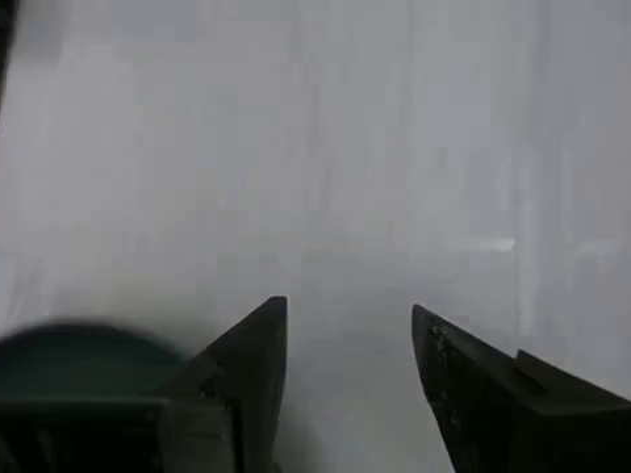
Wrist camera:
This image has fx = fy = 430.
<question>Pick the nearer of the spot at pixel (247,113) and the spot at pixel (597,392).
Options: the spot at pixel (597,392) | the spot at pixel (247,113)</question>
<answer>the spot at pixel (597,392)</answer>
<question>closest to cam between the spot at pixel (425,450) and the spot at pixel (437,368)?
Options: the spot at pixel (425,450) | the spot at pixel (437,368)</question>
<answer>the spot at pixel (437,368)</answer>
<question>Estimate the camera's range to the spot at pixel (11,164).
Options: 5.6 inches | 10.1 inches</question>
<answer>10.1 inches</answer>
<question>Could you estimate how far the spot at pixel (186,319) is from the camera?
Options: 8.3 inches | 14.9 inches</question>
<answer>8.3 inches</answer>
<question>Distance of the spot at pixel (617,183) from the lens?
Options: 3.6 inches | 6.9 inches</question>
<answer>6.9 inches</answer>
